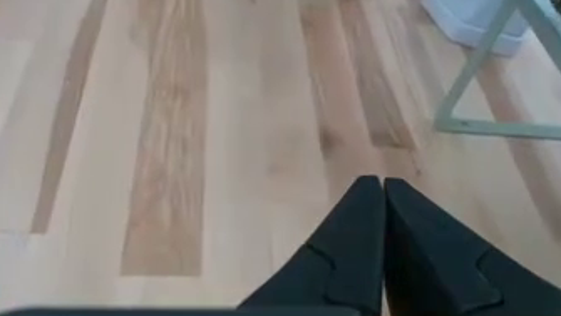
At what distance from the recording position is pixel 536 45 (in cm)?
59.0

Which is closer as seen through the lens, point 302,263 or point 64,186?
point 302,263

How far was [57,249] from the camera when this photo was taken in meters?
0.325

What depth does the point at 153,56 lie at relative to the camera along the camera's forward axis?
44.5cm

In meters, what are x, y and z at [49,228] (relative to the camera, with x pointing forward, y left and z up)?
(0.332, 0.132, -0.040)

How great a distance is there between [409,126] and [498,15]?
0.121m

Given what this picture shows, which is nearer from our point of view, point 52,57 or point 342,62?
point 52,57

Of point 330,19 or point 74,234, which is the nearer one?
point 74,234

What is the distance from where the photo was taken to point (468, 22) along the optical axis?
1.761 ft

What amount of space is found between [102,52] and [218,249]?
194 millimetres

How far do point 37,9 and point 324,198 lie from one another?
0.921 feet

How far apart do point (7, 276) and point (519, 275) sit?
0.998 ft

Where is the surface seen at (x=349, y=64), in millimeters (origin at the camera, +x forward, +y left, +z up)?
(492, -64, 86)

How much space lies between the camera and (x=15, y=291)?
30.6 cm

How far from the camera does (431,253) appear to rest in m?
0.071

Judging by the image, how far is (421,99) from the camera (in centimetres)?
48.1

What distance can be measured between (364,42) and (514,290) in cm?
47.9

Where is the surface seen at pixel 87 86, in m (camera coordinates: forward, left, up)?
(0.410, 0.140, 0.054)

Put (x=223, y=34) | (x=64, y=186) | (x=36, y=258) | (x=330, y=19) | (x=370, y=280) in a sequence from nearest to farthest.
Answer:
1. (x=370, y=280)
2. (x=36, y=258)
3. (x=64, y=186)
4. (x=223, y=34)
5. (x=330, y=19)

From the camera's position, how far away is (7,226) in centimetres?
32.8

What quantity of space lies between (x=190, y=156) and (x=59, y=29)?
16.1cm

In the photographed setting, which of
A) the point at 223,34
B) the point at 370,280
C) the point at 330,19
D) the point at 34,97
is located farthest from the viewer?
the point at 330,19

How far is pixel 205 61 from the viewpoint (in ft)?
1.493
